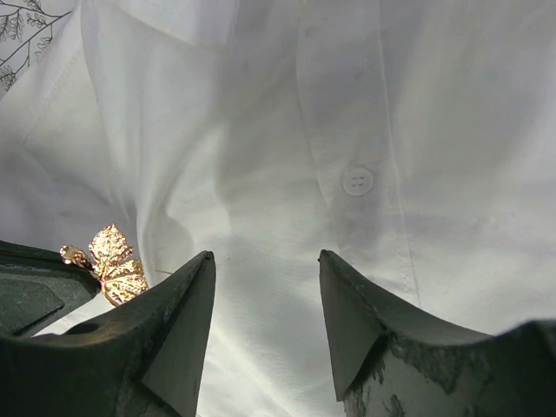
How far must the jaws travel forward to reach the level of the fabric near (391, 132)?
Approximately 0.8 inches.
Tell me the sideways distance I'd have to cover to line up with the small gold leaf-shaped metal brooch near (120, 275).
Looks like 2.5 inches left.
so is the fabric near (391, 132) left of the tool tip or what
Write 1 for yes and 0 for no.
0
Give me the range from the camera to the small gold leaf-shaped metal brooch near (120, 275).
Close to 6.4 inches.
